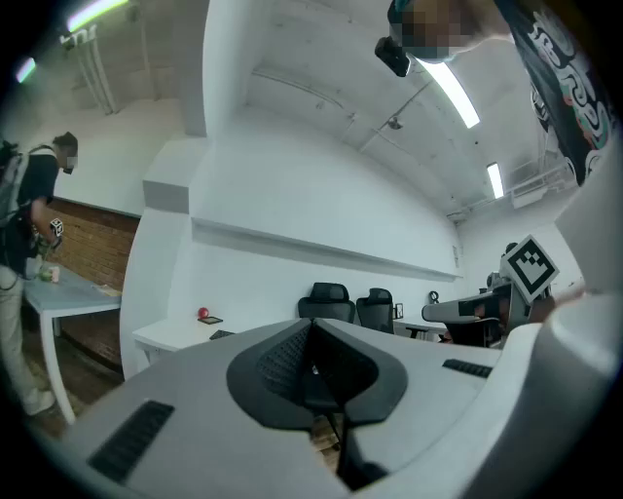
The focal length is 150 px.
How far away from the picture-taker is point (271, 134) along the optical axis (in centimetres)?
145.8

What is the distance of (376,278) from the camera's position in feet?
5.632

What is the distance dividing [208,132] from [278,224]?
107.5 centimetres

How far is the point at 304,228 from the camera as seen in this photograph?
131.1 cm

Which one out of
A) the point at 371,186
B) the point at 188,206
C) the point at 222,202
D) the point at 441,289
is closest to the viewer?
the point at 188,206

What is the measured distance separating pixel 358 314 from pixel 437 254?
2211 mm

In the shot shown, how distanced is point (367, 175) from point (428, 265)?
1.762 meters

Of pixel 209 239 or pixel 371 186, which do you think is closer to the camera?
pixel 209 239

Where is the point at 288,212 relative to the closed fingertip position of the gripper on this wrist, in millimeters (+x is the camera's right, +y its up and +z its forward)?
(-192, 359, 1180)

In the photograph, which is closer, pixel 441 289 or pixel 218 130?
pixel 218 130

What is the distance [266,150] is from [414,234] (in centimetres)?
238.0

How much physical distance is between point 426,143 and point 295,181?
2.206 meters

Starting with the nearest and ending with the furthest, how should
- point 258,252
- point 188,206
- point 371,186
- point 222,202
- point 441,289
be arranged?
point 188,206 < point 222,202 < point 258,252 < point 371,186 < point 441,289

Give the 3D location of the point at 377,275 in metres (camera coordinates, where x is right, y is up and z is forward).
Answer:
(0.852, -0.354, 1.736)

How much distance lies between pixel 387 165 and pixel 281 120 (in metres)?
1.882

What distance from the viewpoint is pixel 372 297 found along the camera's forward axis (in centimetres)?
142.1

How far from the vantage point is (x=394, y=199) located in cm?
207.2

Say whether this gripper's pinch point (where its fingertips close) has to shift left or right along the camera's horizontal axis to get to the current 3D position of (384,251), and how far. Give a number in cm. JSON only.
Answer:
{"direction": "right", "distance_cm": 90.4}

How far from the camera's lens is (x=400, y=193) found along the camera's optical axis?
7.267 feet

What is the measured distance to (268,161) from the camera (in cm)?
134.7

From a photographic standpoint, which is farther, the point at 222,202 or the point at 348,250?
the point at 348,250

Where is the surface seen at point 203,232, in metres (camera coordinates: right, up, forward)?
(-0.911, 0.127, 1.118)

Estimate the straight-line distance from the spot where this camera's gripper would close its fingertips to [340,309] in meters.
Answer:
1.316

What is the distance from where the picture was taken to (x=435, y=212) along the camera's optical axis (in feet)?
9.044

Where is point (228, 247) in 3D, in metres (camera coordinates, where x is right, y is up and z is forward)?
(-0.696, 0.001, 1.177)

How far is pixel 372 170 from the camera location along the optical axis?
2.040m

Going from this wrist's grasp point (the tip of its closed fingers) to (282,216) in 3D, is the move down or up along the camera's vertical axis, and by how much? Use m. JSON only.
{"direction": "up", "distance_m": 0.318}
